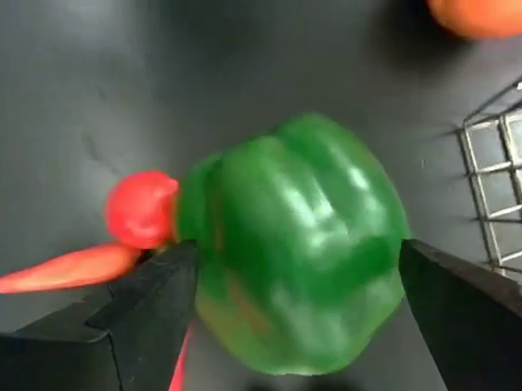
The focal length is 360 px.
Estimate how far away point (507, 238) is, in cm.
20.4
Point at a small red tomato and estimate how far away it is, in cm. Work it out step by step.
Position in the image: (141, 198)
Edge pixels: (136, 246), (145, 171)
Size in pixels = sqrt((145 - 136)^2 + (246 - 171)^2) = 76 px
Physical size ≈ 3.0 cm
Distance = focal length * physical size / size in pixels = 360 * 3.0 / 76 = 14.2 cm
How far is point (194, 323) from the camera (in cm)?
16.4
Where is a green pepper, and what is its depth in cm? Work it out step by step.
Position in the image: (292, 214)
Edge pixels: (247, 142), (347, 363)
Size in pixels = sqrt((347 - 247)^2 + (363 - 142)^2) = 243 px
Physical size ≈ 7.5 cm
Distance = focal length * physical size / size in pixels = 360 * 7.5 / 243 = 11.1 cm
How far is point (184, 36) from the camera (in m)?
0.173
